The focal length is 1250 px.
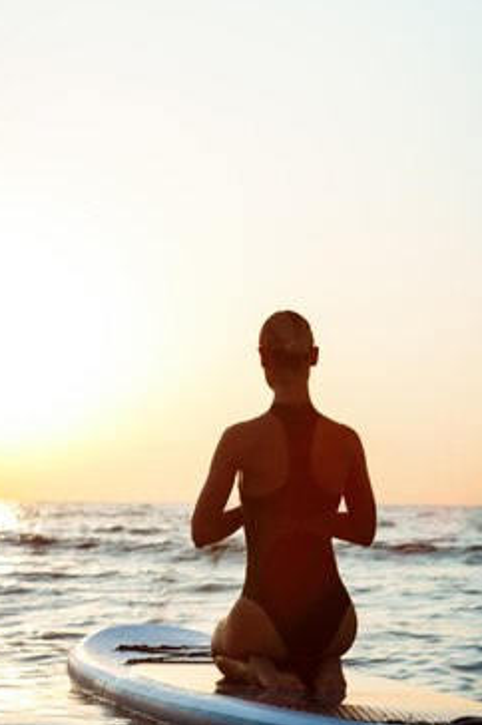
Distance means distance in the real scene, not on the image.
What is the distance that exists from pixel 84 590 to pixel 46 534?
29.2m

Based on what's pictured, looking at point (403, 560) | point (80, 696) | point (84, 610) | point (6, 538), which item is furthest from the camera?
point (6, 538)

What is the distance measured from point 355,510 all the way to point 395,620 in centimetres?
921

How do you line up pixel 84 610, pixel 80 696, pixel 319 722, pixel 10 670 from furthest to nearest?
pixel 84 610, pixel 10 670, pixel 80 696, pixel 319 722

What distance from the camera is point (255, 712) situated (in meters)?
6.21

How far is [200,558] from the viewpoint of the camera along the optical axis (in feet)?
102

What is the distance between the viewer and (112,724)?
7.19 m

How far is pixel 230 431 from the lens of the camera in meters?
6.13

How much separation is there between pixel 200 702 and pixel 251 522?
111cm

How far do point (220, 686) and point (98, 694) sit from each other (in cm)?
151

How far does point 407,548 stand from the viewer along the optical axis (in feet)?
125

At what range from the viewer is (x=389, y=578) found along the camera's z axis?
24.1m

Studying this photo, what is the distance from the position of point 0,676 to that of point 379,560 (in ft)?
74.8

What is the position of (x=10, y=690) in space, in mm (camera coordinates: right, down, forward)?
(-1625, 2316, 8733)

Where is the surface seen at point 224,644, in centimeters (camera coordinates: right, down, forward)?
(-9, 156, 686)

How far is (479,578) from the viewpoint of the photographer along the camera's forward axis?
24.6 meters

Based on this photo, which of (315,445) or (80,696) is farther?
(80,696)

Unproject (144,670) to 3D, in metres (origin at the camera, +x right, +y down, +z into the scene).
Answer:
(-0.62, 1.97, 7.91)

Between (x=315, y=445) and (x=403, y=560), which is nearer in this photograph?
(x=315, y=445)

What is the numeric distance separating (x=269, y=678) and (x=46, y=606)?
10.6 m

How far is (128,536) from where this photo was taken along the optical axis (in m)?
46.4

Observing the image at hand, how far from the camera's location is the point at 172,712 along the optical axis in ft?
22.6

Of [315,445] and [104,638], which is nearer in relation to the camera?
[315,445]
